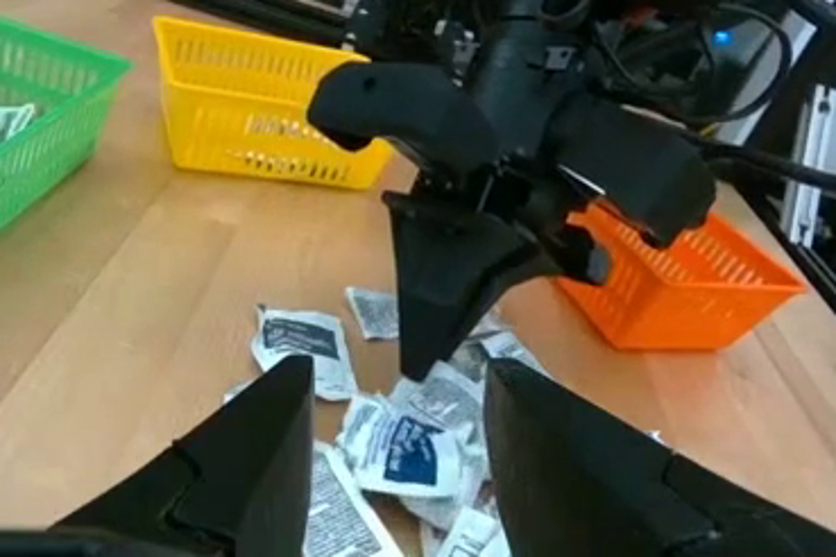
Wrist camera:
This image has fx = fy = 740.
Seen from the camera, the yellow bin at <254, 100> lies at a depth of 0.400 metres.
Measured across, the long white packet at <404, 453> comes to 0.048 metres.
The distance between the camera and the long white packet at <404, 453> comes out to 0.272 metres.
